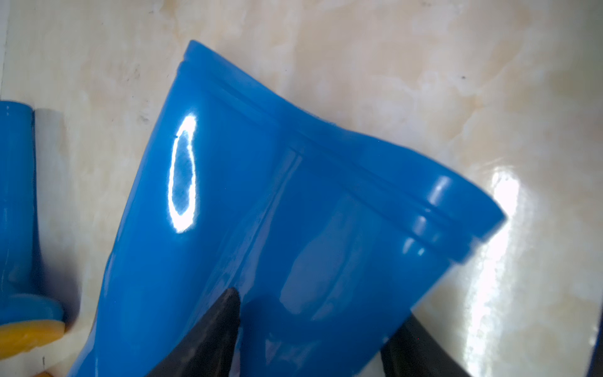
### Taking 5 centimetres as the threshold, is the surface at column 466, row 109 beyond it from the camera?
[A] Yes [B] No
A

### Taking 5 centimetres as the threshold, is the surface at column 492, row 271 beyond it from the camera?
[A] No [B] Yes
B

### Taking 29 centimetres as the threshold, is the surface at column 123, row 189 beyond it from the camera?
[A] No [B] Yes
A

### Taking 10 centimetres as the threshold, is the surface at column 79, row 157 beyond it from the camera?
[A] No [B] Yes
B

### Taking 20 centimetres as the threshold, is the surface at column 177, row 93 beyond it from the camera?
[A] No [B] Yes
A

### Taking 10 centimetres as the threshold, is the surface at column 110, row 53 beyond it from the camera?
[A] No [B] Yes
B

